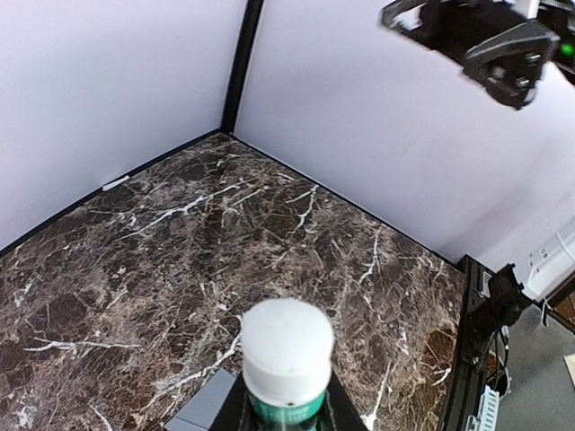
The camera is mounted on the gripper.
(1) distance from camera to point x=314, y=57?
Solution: 0.642 m.
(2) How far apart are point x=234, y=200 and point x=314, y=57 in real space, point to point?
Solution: 0.376 m.
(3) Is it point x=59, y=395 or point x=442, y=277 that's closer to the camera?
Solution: Point x=59, y=395.
